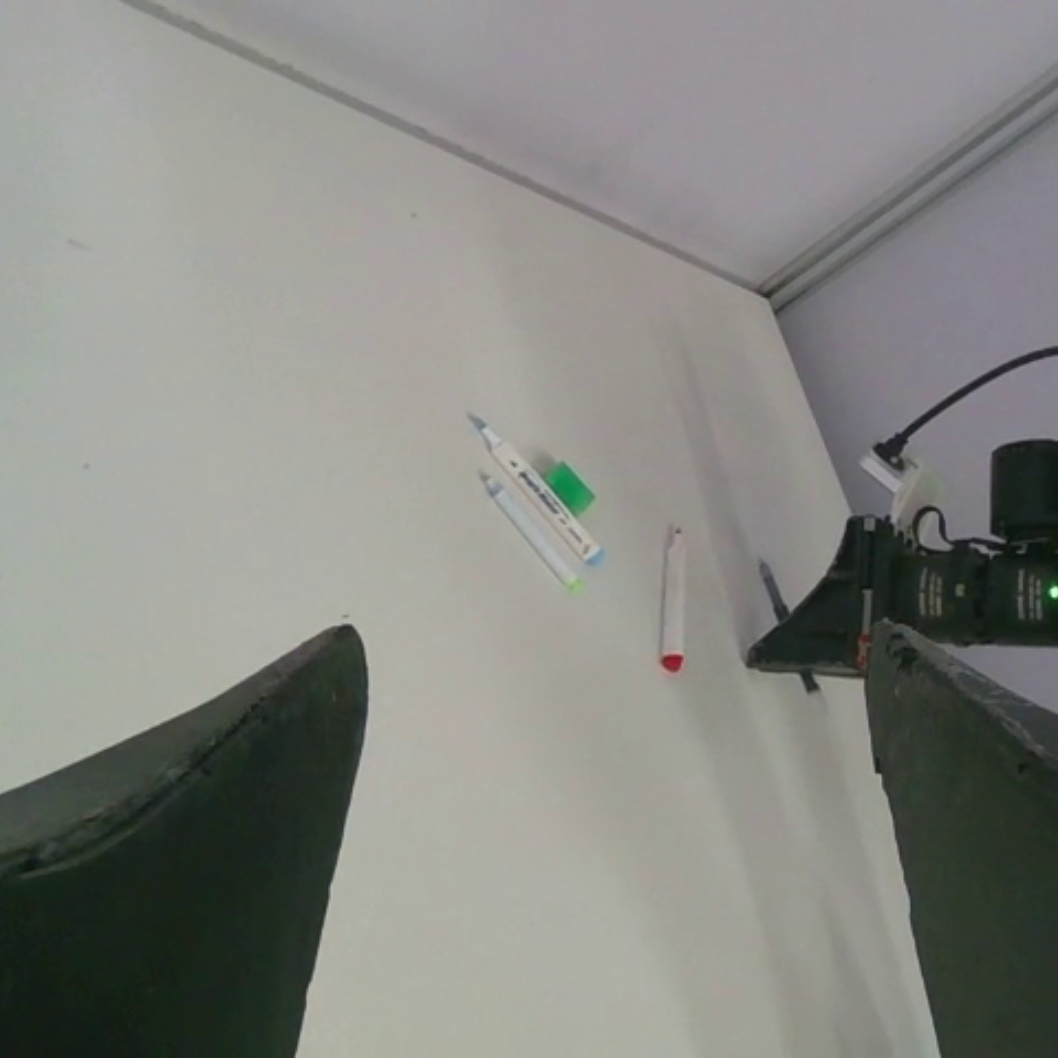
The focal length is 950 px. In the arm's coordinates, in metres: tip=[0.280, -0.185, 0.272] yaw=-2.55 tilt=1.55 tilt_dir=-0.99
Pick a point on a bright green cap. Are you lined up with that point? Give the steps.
Bright green cap: pixel (560, 479)
Going straight down, the gripper lands at: (47, 961)
Error right in the image ≈ 0.183 m
Error up in the image ≈ 0.305 m
Image right, in the arm's axes = (cos(yaw), sin(yaw)) = (cos(-2.55), sin(-2.55)) = (-0.830, -0.558)
Image up, in the arm's axes = (-sin(yaw), cos(yaw)) = (0.558, -0.830)
Move = error right × image right + error up × image up = 0.183 × (-0.830, -0.558) + 0.305 × (0.558, -0.830) = (0.018, -0.355) m
Goal = tip + move = (0.280, -0.185) + (0.018, -0.355) = (0.298, -0.540) m
Distance to move = √(0.018² + (-0.355)²) = 0.355 m
Lined up (within 0.02 m)? 0.355 ≥ 0.02, so no
